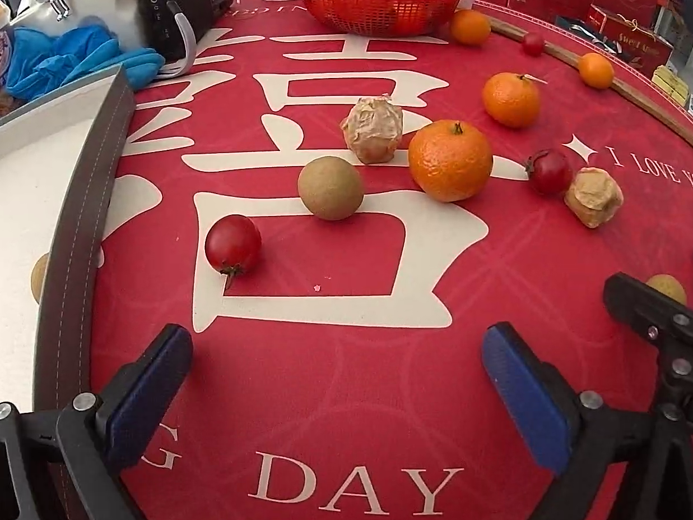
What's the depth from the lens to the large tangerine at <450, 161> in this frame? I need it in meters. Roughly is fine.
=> 0.13
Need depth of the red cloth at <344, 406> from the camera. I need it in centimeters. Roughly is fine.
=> 10
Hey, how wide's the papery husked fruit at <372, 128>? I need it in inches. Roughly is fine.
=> 1
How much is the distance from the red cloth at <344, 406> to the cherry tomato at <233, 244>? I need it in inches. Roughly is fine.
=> 3
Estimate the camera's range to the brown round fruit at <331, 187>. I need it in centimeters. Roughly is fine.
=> 13
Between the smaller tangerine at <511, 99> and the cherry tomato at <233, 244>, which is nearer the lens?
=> cherry tomato
